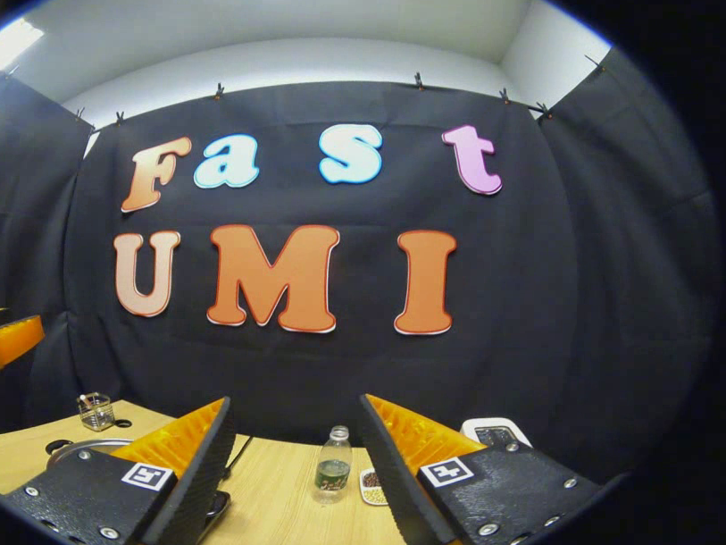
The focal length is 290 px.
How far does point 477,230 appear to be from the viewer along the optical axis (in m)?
0.645

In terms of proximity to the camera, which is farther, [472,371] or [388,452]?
[472,371]

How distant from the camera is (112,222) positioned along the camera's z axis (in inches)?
23.12

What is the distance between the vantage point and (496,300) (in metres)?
0.636

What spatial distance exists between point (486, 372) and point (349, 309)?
15.73 inches

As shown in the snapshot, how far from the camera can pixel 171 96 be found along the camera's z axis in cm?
66.9

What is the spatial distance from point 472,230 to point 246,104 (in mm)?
735

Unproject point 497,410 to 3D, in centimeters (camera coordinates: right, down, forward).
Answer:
(39.4, 40.6, 62.6)

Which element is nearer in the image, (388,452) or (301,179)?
(388,452)

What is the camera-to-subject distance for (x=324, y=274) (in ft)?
2.045

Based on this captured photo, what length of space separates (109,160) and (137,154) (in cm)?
11.3

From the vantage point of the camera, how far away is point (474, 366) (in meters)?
0.634

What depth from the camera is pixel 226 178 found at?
644 mm

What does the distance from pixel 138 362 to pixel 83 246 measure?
0.453 meters

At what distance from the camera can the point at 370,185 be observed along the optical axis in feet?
2.128

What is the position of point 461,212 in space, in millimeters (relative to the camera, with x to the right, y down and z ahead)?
(243, -160, 647)

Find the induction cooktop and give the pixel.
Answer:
[213, 507]

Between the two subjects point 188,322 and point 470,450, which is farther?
point 188,322

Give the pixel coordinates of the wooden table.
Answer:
(291, 528)
